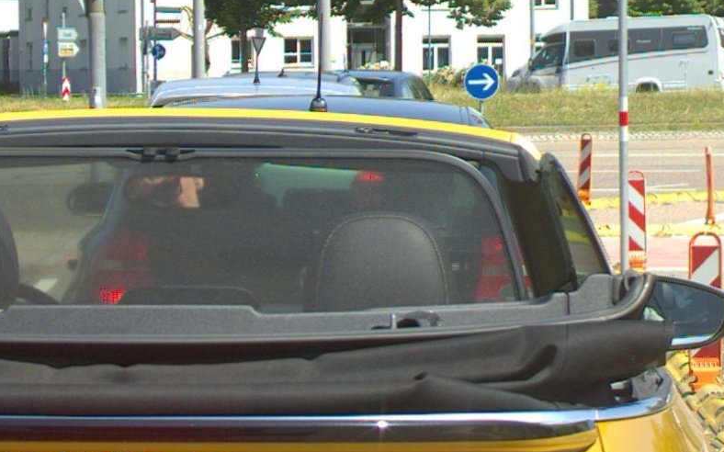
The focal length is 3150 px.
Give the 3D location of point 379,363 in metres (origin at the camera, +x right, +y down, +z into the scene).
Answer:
(0.03, 0.19, 4.34)

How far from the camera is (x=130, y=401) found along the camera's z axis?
12.3ft

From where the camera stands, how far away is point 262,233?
4663 mm

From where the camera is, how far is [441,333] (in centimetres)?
467

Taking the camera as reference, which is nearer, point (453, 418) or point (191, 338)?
point (453, 418)

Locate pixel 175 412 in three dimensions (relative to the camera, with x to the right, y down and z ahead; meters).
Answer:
(-0.22, 0.22, 3.69)

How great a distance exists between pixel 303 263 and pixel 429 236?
191 mm

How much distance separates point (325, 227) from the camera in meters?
4.67

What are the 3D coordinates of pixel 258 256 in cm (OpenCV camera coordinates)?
(-15, 5, 466)

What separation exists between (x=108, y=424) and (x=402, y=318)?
998 mm

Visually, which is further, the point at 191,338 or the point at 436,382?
the point at 191,338

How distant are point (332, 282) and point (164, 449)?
1070mm

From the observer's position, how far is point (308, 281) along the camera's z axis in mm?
4647

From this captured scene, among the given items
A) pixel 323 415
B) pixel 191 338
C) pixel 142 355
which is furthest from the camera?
pixel 191 338

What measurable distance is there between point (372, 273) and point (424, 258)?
3.3 inches

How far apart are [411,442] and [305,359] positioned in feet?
0.75

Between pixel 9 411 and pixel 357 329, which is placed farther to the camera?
pixel 357 329

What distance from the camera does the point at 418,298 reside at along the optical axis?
4.67 metres

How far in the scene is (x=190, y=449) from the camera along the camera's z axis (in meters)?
3.63

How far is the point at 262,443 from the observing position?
3.65 metres

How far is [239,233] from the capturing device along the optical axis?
15.3ft

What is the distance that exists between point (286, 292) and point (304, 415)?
0.93 m

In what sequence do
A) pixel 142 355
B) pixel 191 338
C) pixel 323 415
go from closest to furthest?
pixel 323 415
pixel 142 355
pixel 191 338
